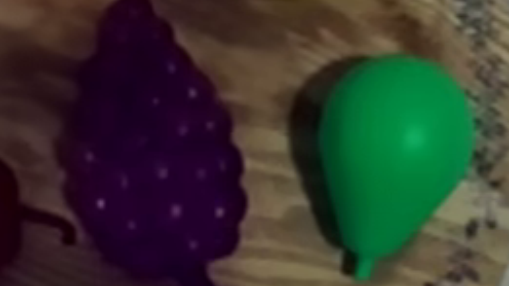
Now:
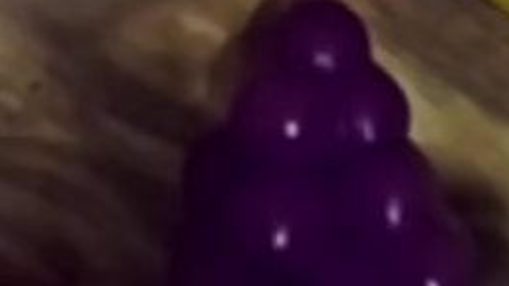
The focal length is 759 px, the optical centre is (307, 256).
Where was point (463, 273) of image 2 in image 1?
[205, 85]
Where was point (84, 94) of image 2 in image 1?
[27, 62]
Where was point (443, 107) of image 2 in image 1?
[198, 43]
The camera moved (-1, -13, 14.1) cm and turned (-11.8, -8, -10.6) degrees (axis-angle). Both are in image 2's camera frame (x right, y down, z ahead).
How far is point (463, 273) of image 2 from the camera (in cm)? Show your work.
Same point in image 1: (205, 85)
Lens distortion: small
Without the rotation = (205, 85) rotated by (11.8, 8, 10.6) degrees = (358, -95)
Shift in y = -95 - 273 = -368 px
Pixels from centre = -95 - 256 = -351 px
Depth = (focal length × move down - pixels from centre × move ahead) / shift = (759 × (-13) - (-351) × 14.1) / (-368) = (-9867 - (-4949.1)) / (-368) = -4917.9 / (-368) = 13.4 cm
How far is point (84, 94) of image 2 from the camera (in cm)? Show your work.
Same point in image 1: (27, 62)
Lens distortion: too large to triangulate
Estimated depth ≈ 15.5 cm
